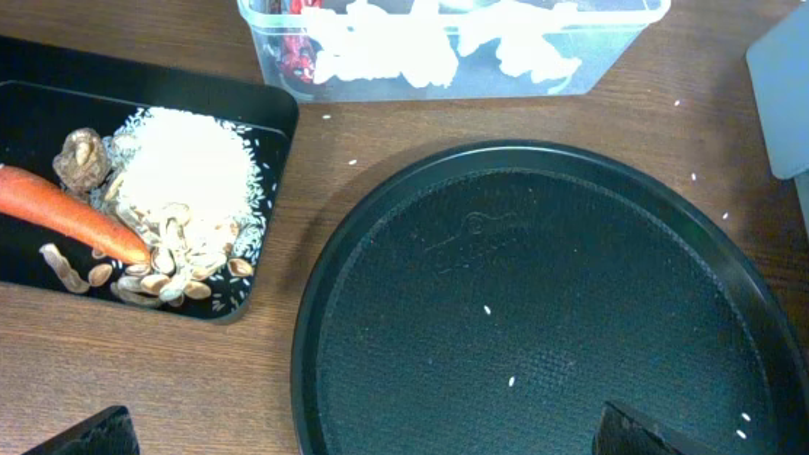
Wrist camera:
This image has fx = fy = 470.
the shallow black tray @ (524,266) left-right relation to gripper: right
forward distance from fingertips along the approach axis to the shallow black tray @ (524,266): 25.5 cm
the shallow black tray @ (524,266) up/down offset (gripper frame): down: 9.1 cm
